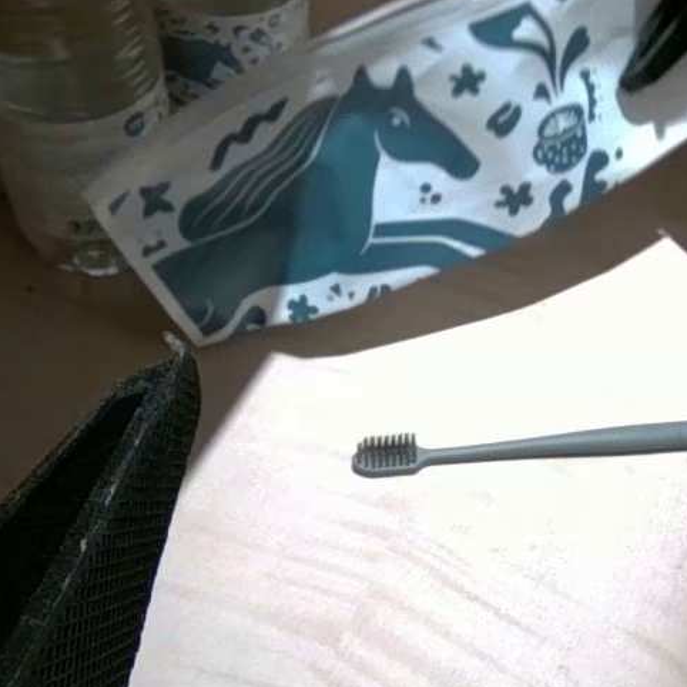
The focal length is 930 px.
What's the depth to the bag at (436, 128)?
329 mm.
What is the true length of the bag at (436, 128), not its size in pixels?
199 mm.
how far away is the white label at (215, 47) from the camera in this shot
391 mm.
